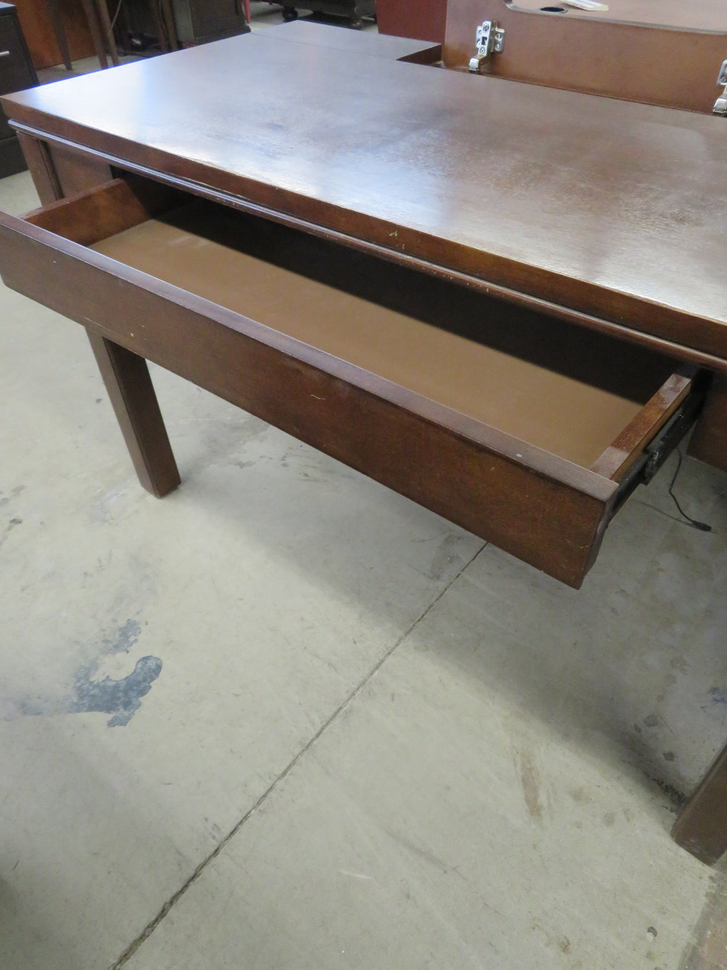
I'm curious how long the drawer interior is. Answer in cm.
68 centimetres
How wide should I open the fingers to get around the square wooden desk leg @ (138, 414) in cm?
6 centimetres
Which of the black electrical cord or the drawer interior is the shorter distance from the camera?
the drawer interior
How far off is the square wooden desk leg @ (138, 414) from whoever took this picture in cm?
130 centimetres
